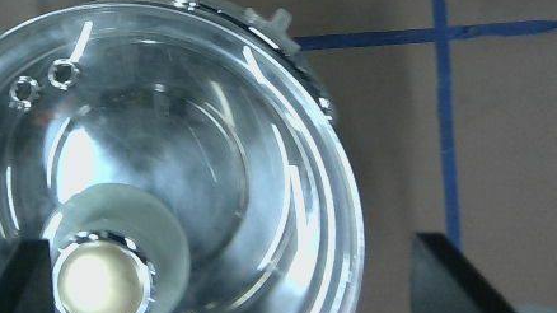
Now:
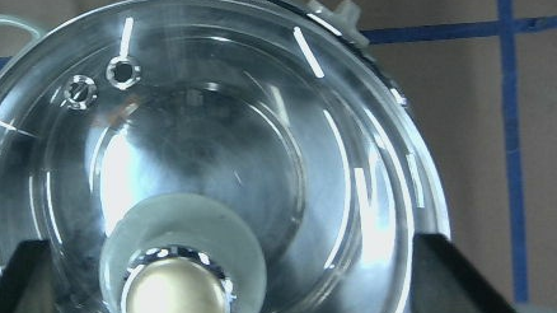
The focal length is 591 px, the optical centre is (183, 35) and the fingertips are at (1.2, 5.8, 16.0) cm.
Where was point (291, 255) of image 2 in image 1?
[236, 246]
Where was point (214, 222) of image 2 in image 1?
[143, 211]
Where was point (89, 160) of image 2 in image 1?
[47, 156]
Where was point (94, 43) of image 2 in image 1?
[42, 47]
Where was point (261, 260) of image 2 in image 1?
[184, 245]
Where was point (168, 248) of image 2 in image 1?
[98, 232]
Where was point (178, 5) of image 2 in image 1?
[116, 13]
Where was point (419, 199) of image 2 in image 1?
[339, 197]
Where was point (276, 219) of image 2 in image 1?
[221, 213]
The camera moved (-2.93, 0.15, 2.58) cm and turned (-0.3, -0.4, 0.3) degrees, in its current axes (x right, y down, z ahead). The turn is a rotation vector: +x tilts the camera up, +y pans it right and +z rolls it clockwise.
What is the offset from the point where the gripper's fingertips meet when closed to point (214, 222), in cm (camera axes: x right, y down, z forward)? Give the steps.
In image 1: (143, 211)
Lens distortion: small
Without the rotation = (143, 211) rotated by (0.3, 0.4, -0.3) degrees = (148, 208)
Shift in x = 148 - 214 = -66 px
Pixels from centre = 148 - 183 = -35 px
Depth = (focal length * move right - pixels from centre * move ahead) / shift = (591 * (-2.93) - (-35) * 2.58) / (-66) = (-1731.63 - (-90.3)) / (-66) = -1641.33 / (-66) = 24.9 cm
Right of the camera = (x - centre x) * depth / focal length = (214 - 183) * 24.9 / 591 = 1.3 cm
Down from the camera = (y - centre y) * depth / focal length = (222 - 35) * 24.9 / 591 = 7.9 cm
From the fingertips = (right, down, depth) - fingertips = (1.3, 7.9, 24.9) - (1.2, 5.8, 16.0) = (0.1, 2.1, 8.9) cm
Between the fingers? no
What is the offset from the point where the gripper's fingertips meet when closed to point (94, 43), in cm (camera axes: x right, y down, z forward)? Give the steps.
In image 1: (42, 47)
Lens distortion: small
Without the rotation = (42, 47) rotated by (0.3, 0.4, -0.3) degrees = (46, 45)
Shift in x = 46 - 94 = -48 px
Pixels from centre = 46 - 183 = -137 px
Depth = (focal length * move right - pixels from centre * move ahead) / shift = (591 * (-2.93) - (-137) * 2.58) / (-48) = (-1731.63 - (-353.46)) / (-48) = -1378.17 / (-48) = 28.7 cm
Right of the camera = (x - centre x) * depth / focal length = (94 - 183) * 28.7 / 591 = -4.3 cm
Down from the camera = (y - centre y) * depth / focal length = (43 - 35) * 28.7 / 591 = 0.4 cm
From the fingertips = (right, down, depth) - fingertips = (-4.3, 0.4, 28.7) - (1.2, 5.8, 16.0) = (-5.5, -5.4, 12.7) cm
Between the fingers? no
